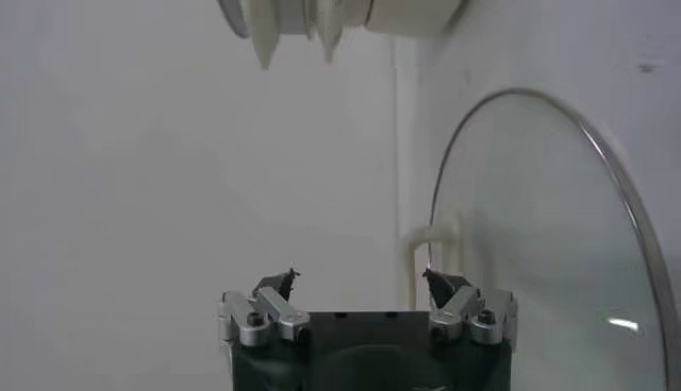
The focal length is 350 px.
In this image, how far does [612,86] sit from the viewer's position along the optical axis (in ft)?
0.52

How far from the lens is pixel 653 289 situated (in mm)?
140

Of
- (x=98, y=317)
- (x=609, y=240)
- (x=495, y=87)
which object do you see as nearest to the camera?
(x=609, y=240)

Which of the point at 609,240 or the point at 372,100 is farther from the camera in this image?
the point at 372,100

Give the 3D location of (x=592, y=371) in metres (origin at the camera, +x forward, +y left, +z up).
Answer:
(0.172, -0.124, -0.086)

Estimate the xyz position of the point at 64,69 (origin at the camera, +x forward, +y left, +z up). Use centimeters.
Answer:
(59.4, 47.7, 21.9)

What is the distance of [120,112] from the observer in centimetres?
60.0

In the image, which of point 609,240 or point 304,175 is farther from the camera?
point 304,175

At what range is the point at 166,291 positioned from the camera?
1.894 feet

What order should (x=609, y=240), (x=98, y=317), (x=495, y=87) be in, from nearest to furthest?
(x=609, y=240) → (x=495, y=87) → (x=98, y=317)

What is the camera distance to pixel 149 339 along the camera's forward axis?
1.862ft

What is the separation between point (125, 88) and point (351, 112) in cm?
39.8

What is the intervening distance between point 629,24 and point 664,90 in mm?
37

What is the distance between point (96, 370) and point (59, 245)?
211 millimetres

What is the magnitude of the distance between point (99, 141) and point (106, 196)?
9.4 cm

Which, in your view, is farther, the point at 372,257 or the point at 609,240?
the point at 372,257

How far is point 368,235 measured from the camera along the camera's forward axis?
0.61 metres

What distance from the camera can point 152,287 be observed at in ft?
1.89

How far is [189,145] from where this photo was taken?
0.60 meters

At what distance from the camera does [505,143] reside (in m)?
0.25

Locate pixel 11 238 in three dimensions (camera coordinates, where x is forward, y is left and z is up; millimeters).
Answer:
(564, 538, -67)

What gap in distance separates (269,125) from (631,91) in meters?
0.54

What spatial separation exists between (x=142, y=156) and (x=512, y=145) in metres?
0.58
